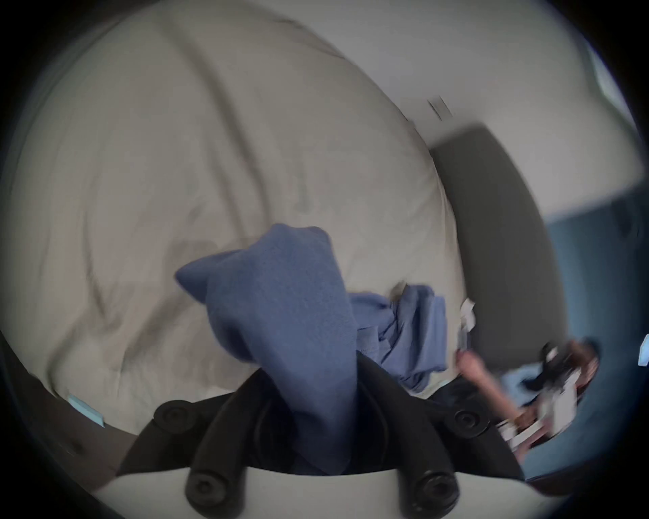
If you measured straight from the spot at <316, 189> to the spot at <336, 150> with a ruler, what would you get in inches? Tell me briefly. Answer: Roughly 5.5 inches in a straight line.
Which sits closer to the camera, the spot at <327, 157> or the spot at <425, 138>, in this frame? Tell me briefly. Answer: The spot at <327, 157> is closest.
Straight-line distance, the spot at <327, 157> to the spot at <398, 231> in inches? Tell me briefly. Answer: Straight line: 9.6 inches.
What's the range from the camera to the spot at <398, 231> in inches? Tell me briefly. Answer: It's about 17.6 inches away.
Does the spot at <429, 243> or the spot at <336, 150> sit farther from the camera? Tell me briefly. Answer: The spot at <429, 243> is the farther one.
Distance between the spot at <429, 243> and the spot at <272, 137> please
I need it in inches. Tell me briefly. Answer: Around 21.3 inches, point to point.
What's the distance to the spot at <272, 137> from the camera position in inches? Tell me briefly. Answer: I'd estimate 10.6 inches.
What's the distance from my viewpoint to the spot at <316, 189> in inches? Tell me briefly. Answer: I'd say 12.0 inches.
